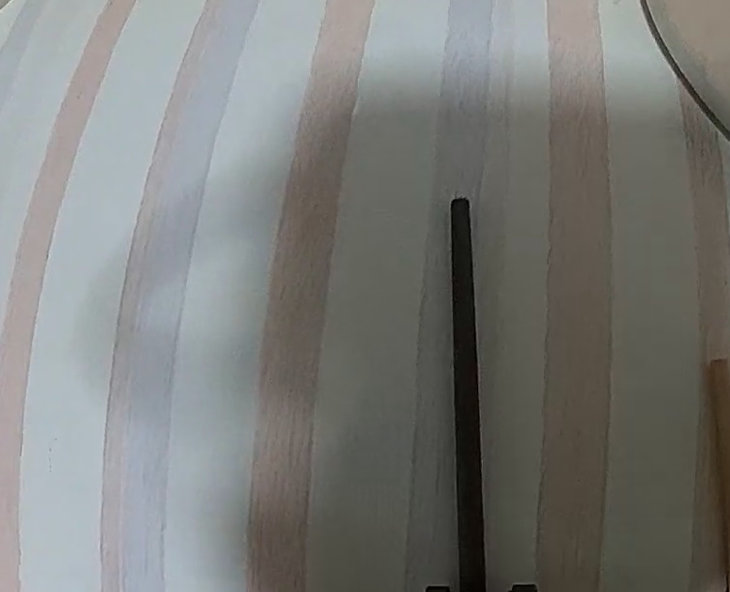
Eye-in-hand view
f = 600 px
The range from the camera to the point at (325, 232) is 15.7 centimeters.
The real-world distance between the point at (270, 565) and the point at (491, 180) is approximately 11.3 centimeters.
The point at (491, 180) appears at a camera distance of 15.7 centimeters.
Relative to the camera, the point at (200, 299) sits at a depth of 15.5 centimeters.
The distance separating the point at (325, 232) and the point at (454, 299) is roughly 3.9 centimeters.
